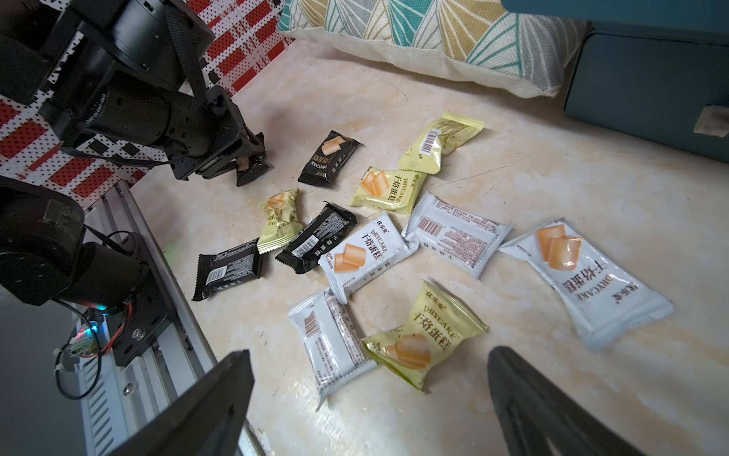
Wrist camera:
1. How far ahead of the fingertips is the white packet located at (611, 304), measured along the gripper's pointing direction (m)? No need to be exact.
~0.06 m
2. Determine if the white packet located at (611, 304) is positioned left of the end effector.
No
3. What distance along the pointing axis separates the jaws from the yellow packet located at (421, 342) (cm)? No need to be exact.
~6 cm
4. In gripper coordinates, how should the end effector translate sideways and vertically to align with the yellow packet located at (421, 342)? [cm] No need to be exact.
4 cm to the right; 5 cm down
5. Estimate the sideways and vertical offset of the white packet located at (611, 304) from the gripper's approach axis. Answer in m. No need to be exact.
0.15 m to the right; 0.03 m down
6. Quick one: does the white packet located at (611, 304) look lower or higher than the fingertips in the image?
Higher
